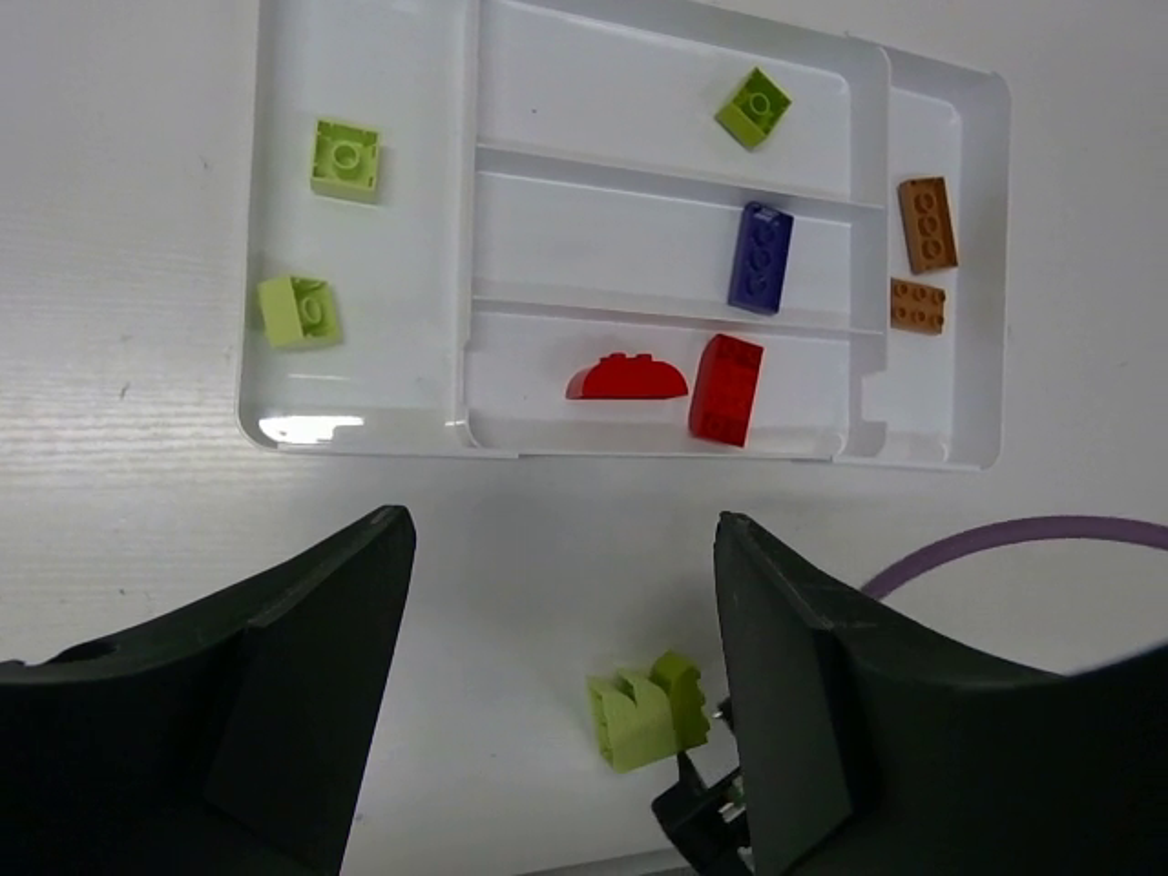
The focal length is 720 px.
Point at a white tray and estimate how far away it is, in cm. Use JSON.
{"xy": [603, 73], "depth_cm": 42.4}
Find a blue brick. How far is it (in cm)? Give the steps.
Pixel: (761, 256)
Edge pixels: (751, 311), (769, 206)
Size in pixels = √((769 - 751)² + (311 - 206)²) = 107 px
Actual size ≈ 7.0 cm
Depth = focal length × actual size / size in pixels = 720 × 7.0 / 107 = 47.1 cm
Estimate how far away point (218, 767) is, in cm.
7.2
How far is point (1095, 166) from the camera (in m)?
0.556
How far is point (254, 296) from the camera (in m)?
0.363
